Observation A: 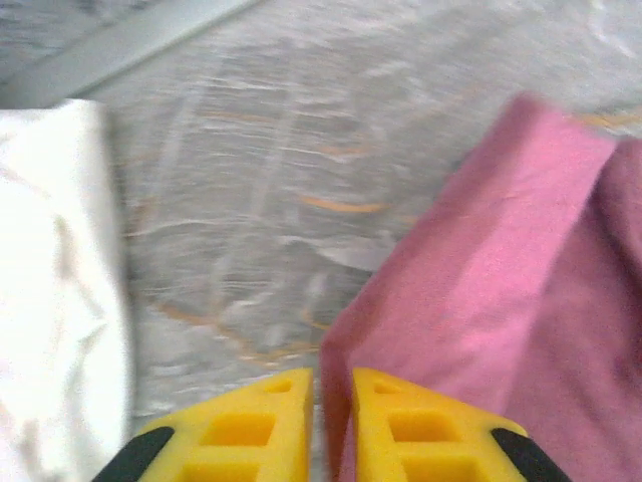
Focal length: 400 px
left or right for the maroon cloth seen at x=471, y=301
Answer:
right
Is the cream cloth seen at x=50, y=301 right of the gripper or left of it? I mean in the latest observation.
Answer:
left
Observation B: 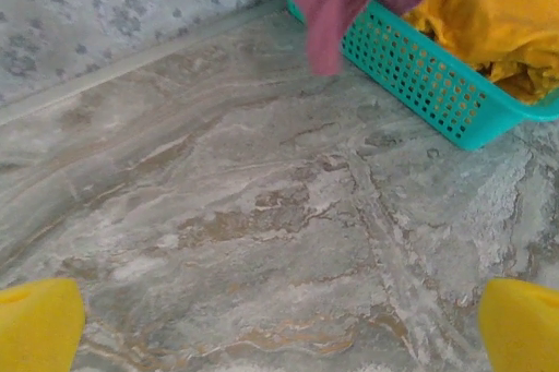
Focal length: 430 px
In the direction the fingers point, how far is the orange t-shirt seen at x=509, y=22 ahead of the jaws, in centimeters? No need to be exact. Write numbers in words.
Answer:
thirty-four centimetres
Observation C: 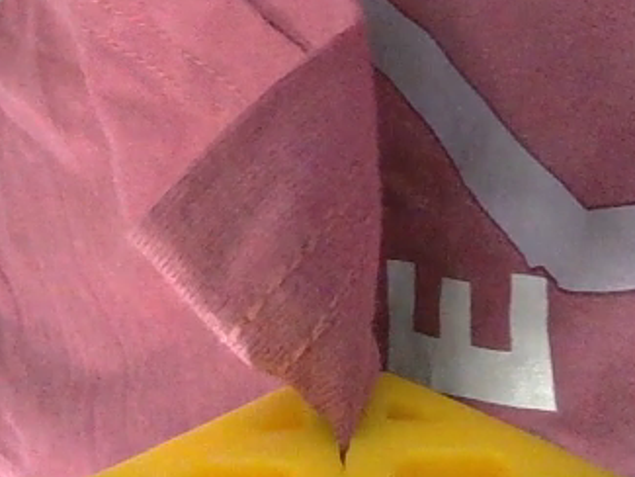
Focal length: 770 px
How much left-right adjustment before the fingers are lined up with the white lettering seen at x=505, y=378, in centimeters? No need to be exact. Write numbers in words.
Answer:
three centimetres to the right
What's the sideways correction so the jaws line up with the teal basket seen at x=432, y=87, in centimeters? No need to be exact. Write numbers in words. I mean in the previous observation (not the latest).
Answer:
fourteen centimetres to the right
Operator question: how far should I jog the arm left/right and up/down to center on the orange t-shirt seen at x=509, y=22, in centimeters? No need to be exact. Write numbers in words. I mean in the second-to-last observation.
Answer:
twenty-one centimetres to the right; zero centimetres up
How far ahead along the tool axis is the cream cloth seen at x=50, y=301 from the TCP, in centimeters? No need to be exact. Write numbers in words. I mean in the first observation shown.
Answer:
four centimetres
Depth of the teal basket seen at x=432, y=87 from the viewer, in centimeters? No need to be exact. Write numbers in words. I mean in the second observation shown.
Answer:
forty centimetres
